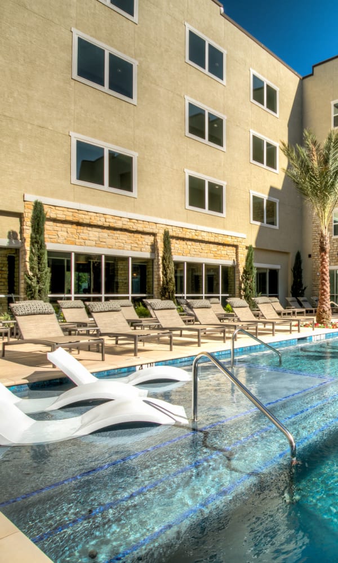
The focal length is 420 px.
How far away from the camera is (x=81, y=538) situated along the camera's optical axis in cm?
249

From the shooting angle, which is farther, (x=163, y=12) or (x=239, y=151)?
(x=239, y=151)

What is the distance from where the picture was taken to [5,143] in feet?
38.9

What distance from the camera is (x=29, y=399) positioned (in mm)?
5297

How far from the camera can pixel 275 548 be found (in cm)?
250

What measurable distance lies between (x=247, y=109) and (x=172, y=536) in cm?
2045

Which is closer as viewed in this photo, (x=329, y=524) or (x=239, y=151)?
(x=329, y=524)

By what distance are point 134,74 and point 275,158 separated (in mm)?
9518

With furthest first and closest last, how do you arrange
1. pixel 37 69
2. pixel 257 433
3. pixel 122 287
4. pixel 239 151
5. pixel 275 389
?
pixel 239 151 > pixel 122 287 > pixel 37 69 > pixel 275 389 > pixel 257 433

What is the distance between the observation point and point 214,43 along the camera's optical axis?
18391 millimetres

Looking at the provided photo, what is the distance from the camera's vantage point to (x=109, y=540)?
248 centimetres

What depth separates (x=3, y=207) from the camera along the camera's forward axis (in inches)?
462

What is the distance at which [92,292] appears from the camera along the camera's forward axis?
46.0 ft

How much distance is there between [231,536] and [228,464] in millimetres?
862

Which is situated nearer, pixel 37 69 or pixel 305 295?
pixel 37 69

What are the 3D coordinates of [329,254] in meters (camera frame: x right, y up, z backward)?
(8.67, 1.47, -22.53)

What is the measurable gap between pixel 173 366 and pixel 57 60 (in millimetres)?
10643

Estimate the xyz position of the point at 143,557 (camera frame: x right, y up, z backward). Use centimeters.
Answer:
(-14, -156, -235)

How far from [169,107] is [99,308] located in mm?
10759

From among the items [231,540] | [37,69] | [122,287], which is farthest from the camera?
[122,287]

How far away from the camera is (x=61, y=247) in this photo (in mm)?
13055

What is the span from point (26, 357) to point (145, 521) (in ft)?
19.1

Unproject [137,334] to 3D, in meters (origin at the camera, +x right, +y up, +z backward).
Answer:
(-0.60, -0.99, -7.85)
